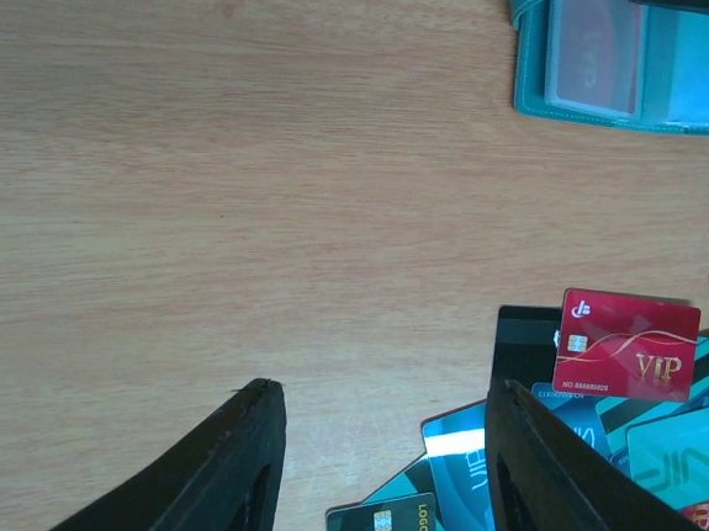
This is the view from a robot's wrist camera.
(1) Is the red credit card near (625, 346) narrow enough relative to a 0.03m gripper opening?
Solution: no
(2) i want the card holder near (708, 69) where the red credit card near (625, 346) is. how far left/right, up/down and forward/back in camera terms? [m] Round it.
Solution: left by 0.03m, down by 0.14m and forward by 0.02m
